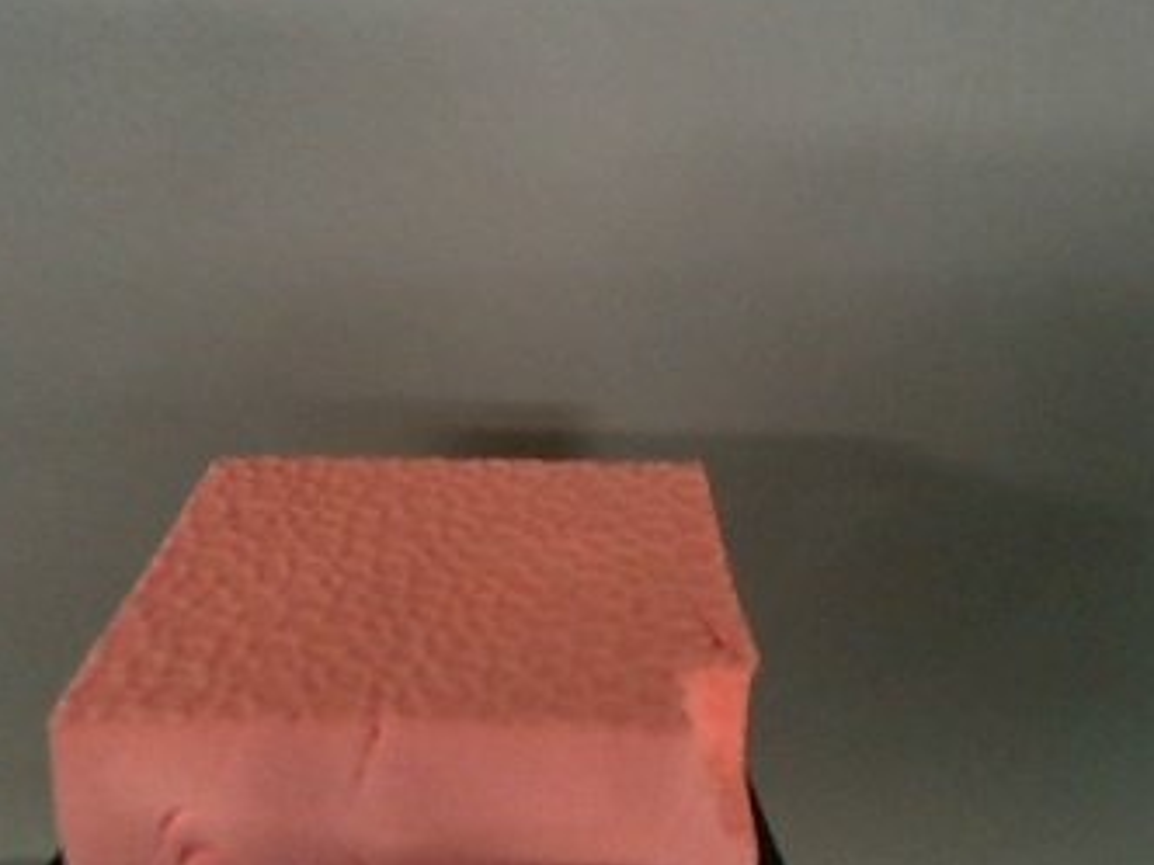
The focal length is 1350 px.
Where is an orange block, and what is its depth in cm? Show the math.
Location: (401, 731)
Endpoints: (57, 804), (745, 804)
Size in the image = 745 − 57 = 688 px
True size ≈ 6.0 cm
Distance = focal length × true size ÷ size in the image = 1350 × 6.0 ÷ 688 = 11.8 cm
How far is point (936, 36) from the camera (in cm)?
18.4
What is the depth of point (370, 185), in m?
0.191
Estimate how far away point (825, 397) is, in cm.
20.1
